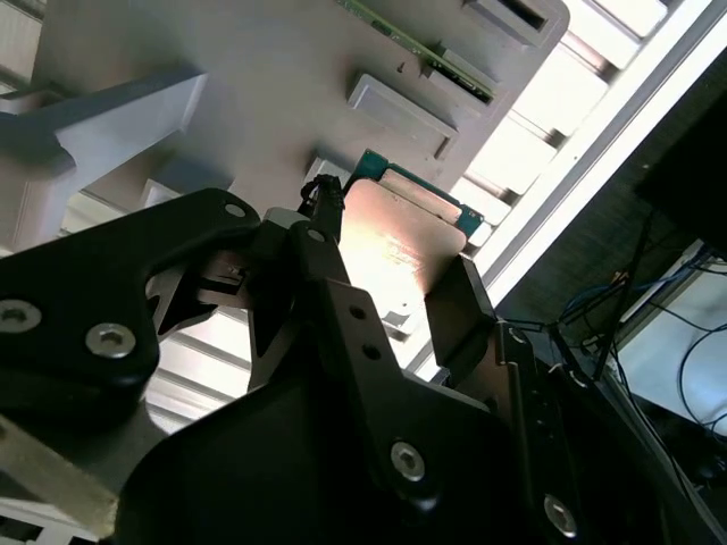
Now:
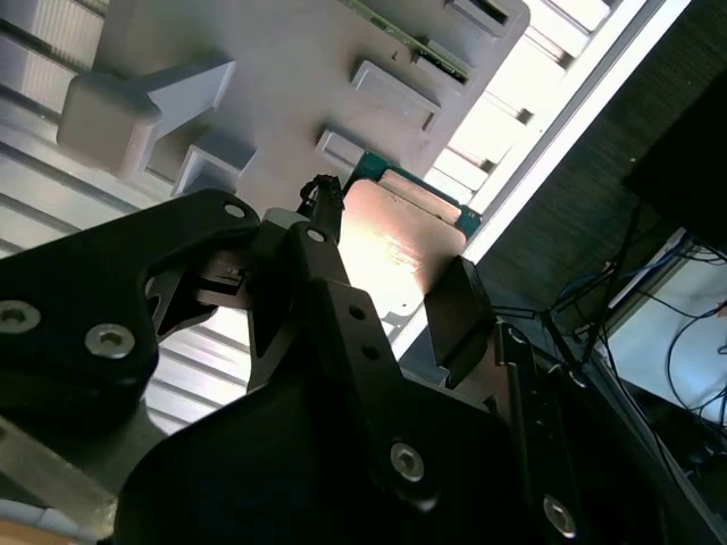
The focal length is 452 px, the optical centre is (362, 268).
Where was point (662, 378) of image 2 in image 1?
[674, 392]
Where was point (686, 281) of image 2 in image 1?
[700, 293]
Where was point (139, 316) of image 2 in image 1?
on the gripper
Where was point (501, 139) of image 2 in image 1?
[527, 166]
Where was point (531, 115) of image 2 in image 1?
[563, 137]
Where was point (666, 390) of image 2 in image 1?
[677, 404]
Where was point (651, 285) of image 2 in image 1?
[663, 297]
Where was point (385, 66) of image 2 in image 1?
[389, 81]
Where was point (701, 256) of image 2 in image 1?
[717, 267]
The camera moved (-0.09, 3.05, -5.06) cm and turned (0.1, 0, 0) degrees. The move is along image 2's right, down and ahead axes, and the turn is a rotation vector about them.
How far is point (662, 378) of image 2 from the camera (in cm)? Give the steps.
In image 1: (674, 392)
Lens distortion: small
Without the rotation = (674, 392) rotated by (-0.1, 0, 0) degrees = (674, 393)
Disparity in y = 393 - 378 = 15 px
Pixels from centre = 393 - 268 = 125 px
Depth = (focal length * move down - pixels from centre * move ahead) / disparity = (452 * 3.05 - 125 * (-5.06)) / 15 = (1378.6 - (-632.5)) / 15 = 2011.1 / 15 = 134.1 cm
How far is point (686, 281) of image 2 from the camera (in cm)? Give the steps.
In image 1: (700, 293)
Lens distortion: small
Without the rotation = (700, 293) rotated by (-0.1, 0, 0) degrees = (700, 294)
Disparity in x = 700 - 686 = 14 px
Pixels from centre = 700 - 362 = 338 px
Depth = (focal length * move right - pixels from centre * move ahead) / disparity = (452 * (-0.09) - 338 * (-5.06)) / 14 = (-40.68 - (-1710.28)) / 14 = 1669.6 / 14 = 119.3 cm
